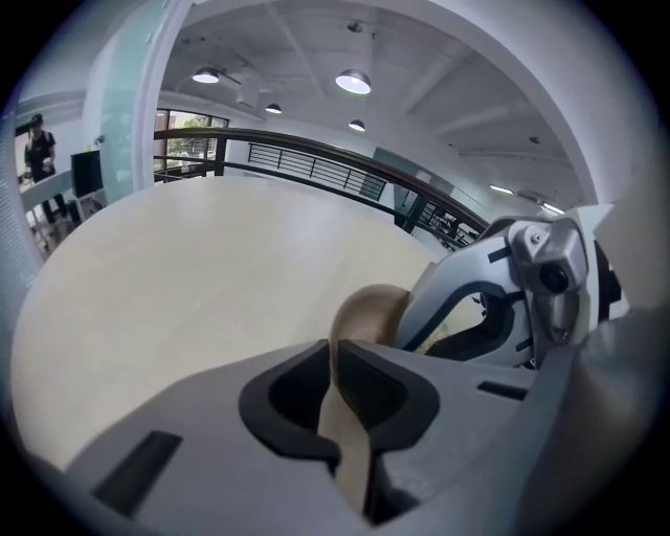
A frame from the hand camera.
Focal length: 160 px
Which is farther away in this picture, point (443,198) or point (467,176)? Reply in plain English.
Point (467,176), I'd say.

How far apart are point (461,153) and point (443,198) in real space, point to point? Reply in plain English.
The distance is about 5.05 m.

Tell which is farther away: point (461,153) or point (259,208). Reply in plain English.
Looks like point (461,153).

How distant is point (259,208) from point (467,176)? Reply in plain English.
Just about 6.27 m.

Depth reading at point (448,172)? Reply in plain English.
Close to 3.83 m.

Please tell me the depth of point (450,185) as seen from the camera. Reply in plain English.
About 4.10 m from the camera.

